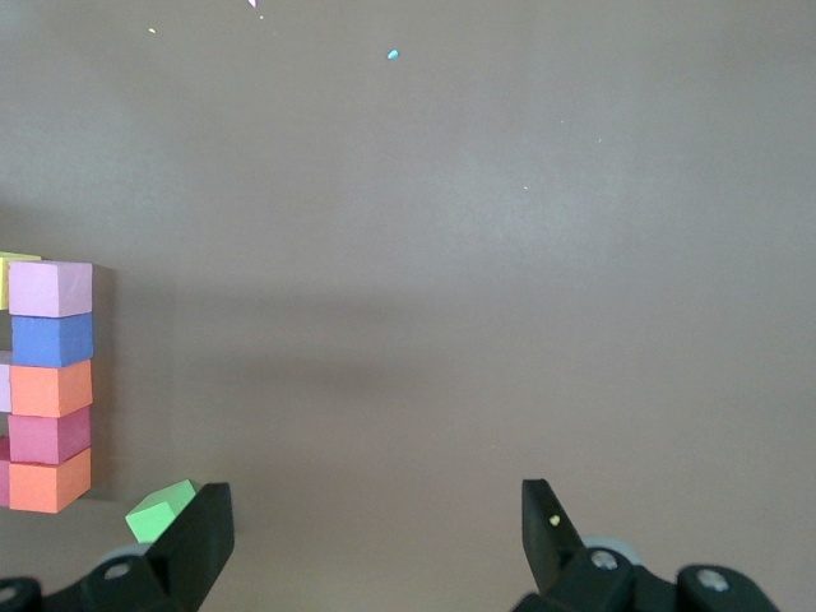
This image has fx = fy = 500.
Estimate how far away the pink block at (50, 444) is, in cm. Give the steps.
Actual size: about 5.9 cm
Opposite edges: (48, 417), (53, 464)
Size in the image = sqrt((53 - 48)^2 + (464 - 417)^2) = 47 px
Distance = focal length * actual size / size in the image = 500 * 5.9 / 47 = 62.8 cm
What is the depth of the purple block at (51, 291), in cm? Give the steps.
Actual size: about 6.4 cm
Opposite edges: (51, 262), (51, 316)
Size in the image = 316 - 262 = 54 px
Distance = focal length * actual size / size in the image = 500 * 6.4 / 54 = 59.3 cm
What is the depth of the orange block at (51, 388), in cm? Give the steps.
Actual size: about 5.7 cm
Opposite edges: (50, 369), (53, 416)
Size in the image = sqrt((53 - 50)^2 + (416 - 369)^2) = 47 px
Distance = focal length * actual size / size in the image = 500 * 5.7 / 47 = 60.6 cm
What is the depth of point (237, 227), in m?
0.61
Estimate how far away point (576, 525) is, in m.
0.64
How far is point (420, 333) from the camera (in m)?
0.62
